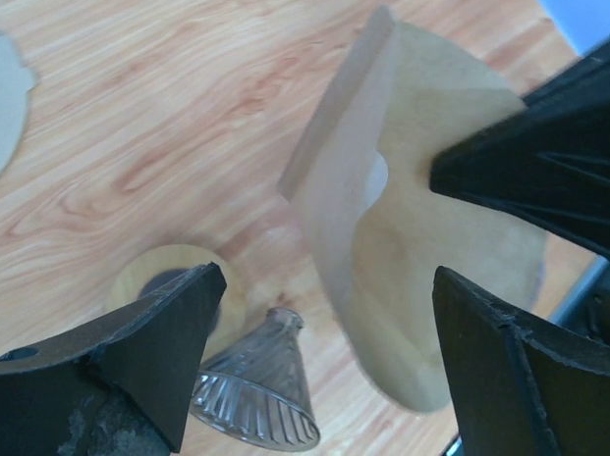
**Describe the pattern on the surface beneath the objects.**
The surface has a light brown wood-grain pattern with wavy streaks.

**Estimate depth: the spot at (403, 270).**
around 14.4 centimetres

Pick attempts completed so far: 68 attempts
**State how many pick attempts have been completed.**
68 pick attempts have been completed.

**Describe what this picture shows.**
Dark gripper fingers surround a folded tan paper-like piece above a wood-grain surface, with a clear ridged plastic object and a roll of tape nearby.

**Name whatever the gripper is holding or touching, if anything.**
A folded, tan paper-like piece

